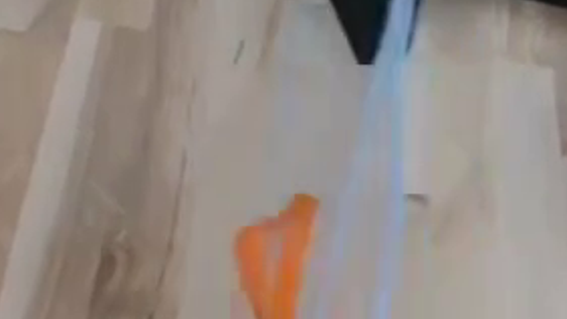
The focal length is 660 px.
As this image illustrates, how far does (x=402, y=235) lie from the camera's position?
37.5 cm

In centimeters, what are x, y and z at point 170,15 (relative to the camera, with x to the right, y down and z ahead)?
(-7.0, -8.7, 40.7)

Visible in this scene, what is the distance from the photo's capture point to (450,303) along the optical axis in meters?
0.362

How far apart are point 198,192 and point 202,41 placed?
0.102m

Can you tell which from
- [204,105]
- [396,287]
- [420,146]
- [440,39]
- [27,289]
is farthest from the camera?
[440,39]

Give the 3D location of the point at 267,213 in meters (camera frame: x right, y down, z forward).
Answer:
(-0.010, 0.030, 0.358)

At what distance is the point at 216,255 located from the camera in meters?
0.339

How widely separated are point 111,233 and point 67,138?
0.198 ft

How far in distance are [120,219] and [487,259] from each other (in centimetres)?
20.7

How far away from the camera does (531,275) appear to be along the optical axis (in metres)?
0.385

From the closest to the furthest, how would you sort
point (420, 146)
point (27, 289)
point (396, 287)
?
1. point (27, 289)
2. point (396, 287)
3. point (420, 146)

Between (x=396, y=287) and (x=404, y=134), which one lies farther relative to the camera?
(x=404, y=134)

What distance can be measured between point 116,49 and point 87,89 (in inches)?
1.30

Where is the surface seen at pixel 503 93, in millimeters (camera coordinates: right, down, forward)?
(138, -40, 446)

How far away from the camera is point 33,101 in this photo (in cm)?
35.3

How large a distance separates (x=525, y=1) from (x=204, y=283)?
0.314 m

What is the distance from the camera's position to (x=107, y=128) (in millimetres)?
357

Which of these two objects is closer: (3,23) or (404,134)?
(3,23)

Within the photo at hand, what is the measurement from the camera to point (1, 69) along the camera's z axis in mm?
357

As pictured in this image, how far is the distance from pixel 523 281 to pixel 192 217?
190 mm

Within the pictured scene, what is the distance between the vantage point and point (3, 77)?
35.5 cm

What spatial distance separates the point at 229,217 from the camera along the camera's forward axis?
13.82 inches

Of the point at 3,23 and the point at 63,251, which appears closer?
the point at 63,251
